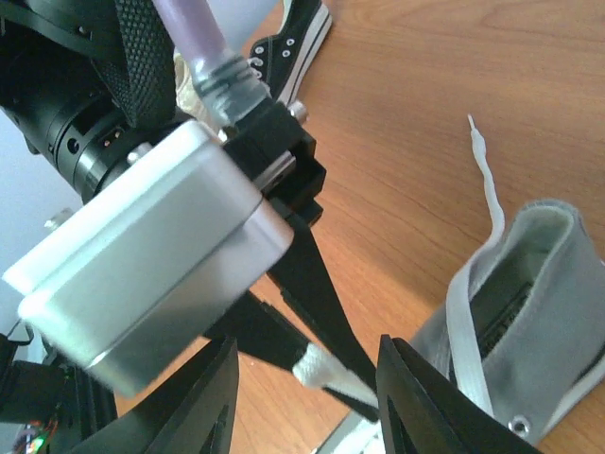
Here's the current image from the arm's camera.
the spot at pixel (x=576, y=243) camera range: 5.5 in
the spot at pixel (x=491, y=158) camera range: 9.8 in
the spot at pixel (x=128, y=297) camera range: 2.4 in
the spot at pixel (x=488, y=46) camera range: 11.7 in
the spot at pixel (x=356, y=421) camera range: 7.0 in
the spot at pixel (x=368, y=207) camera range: 11.6 in
